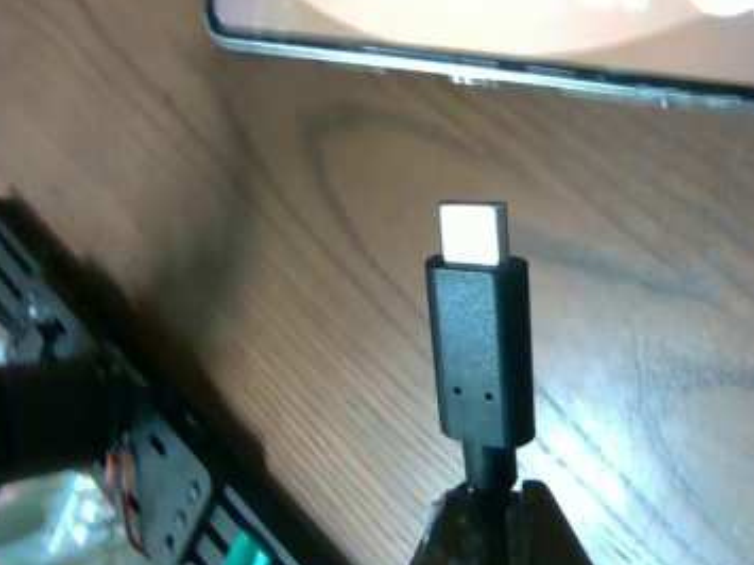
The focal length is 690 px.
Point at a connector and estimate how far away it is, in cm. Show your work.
Location: (474, 272)
Endpoints: (434, 348), (530, 343)
Size in pixels = sqrt((530 - 434)^2 + (348 - 343)^2) = 96 px
True size: about 1.3 cm
Depth = focal length * true size / size in pixels = 690 * 1.3 / 96 = 9.3 cm
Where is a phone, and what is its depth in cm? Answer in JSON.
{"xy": [663, 7], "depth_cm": 6.9}
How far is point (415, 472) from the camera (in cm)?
31.7
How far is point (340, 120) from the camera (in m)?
0.340
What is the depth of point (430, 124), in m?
0.314
